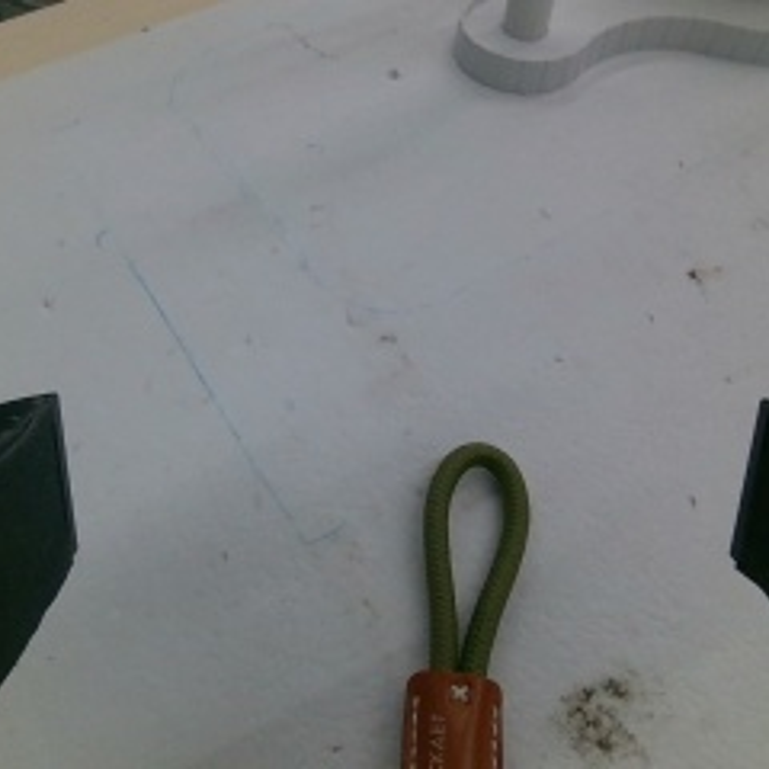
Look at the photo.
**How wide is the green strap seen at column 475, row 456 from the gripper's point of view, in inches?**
Approximately 1.0 in.

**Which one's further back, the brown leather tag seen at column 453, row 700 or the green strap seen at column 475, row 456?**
It would be the green strap.

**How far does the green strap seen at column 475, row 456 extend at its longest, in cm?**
Best guess, 6.2 cm.

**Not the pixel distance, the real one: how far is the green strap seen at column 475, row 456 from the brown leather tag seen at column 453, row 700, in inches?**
That's roughly 2.6 in.

